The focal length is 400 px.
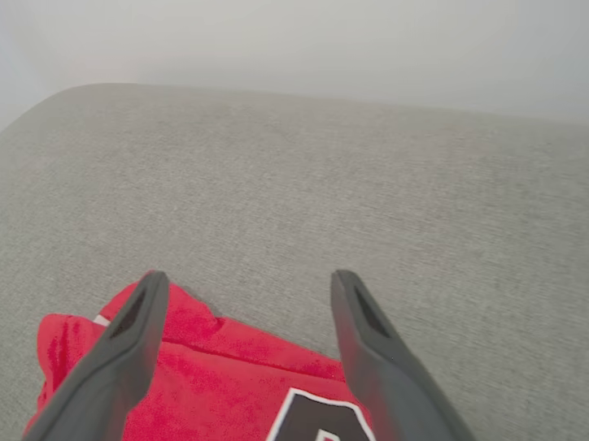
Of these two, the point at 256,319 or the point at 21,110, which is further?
the point at 21,110

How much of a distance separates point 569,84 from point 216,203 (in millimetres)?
412

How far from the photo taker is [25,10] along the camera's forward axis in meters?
0.772

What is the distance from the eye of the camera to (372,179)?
0.319 metres

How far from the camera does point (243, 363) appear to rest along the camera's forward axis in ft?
0.712

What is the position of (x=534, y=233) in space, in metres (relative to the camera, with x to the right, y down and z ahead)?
(0.147, 0.008, 0.268)

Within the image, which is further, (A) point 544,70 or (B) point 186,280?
(A) point 544,70

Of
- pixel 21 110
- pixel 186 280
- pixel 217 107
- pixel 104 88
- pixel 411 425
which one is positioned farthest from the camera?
pixel 21 110

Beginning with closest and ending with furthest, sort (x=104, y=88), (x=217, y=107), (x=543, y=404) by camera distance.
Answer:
(x=543, y=404), (x=217, y=107), (x=104, y=88)

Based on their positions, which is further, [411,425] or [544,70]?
[544,70]

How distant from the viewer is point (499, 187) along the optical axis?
0.298 metres

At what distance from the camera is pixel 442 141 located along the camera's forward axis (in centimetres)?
34.2

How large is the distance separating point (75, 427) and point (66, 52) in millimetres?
988

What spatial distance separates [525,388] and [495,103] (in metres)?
0.399

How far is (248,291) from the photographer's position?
10.52 inches

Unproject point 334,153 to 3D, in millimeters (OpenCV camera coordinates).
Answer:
(33, -56, 348)

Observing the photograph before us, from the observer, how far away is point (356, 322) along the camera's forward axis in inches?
3.47

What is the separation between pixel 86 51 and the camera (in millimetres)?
789

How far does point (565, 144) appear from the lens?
1.058 ft

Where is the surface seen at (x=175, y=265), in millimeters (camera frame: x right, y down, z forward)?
(-89, 34, 291)

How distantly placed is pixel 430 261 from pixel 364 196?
71 mm

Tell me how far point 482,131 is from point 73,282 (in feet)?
1.148

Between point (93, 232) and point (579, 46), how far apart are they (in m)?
0.513
